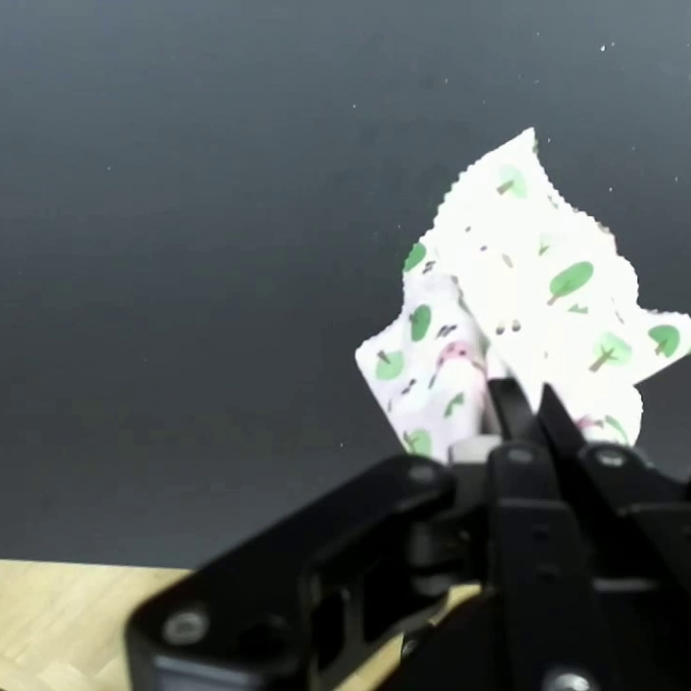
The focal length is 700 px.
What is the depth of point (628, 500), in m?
0.112
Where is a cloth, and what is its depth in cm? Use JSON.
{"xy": [524, 313], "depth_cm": 16.9}
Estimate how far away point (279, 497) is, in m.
0.590
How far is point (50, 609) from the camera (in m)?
1.588
